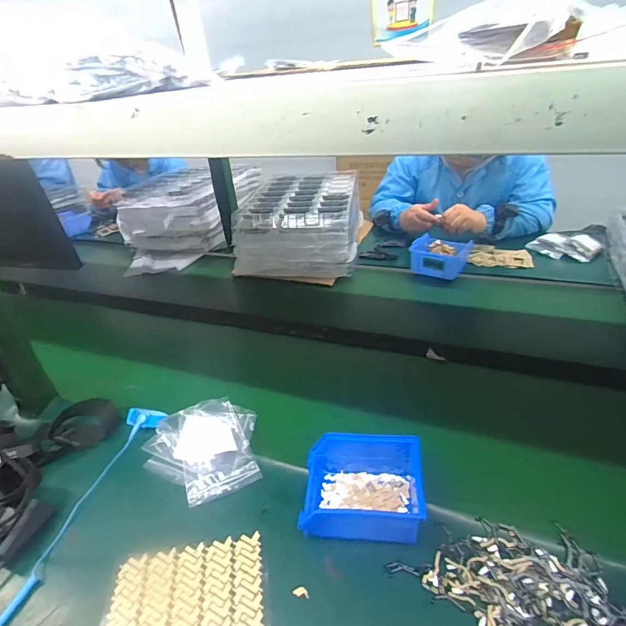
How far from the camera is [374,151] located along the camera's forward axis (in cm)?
31.1

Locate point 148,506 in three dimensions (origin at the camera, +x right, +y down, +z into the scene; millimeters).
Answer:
(-223, 263, 557)

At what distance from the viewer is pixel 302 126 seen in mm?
320

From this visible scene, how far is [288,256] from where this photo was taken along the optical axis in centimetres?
102.0

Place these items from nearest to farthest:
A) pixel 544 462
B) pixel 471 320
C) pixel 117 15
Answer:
1. pixel 544 462
2. pixel 471 320
3. pixel 117 15

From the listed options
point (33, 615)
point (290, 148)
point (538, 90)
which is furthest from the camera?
point (33, 615)

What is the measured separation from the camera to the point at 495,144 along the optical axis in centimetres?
27.8

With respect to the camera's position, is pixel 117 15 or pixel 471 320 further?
pixel 117 15

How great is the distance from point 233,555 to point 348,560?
13.3cm

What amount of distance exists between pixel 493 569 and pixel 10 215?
123.5 centimetres

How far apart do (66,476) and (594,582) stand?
25.95 inches

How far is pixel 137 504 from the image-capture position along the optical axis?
56.0 cm

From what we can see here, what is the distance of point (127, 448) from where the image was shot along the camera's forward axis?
24.15 inches

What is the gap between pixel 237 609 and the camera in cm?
43.3

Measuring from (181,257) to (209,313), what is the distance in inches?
16.24

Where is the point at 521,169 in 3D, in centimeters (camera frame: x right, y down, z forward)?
(57.1, -39.4, 112.6)

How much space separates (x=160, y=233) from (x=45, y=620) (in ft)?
3.24

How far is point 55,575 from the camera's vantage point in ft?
1.58

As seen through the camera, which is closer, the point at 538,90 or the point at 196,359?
the point at 538,90

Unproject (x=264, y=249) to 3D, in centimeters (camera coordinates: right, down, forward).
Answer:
(-12.2, -15.7, 102.5)

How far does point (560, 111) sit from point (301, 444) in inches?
21.50

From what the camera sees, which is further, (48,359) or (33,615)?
(48,359)

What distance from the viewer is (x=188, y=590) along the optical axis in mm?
452
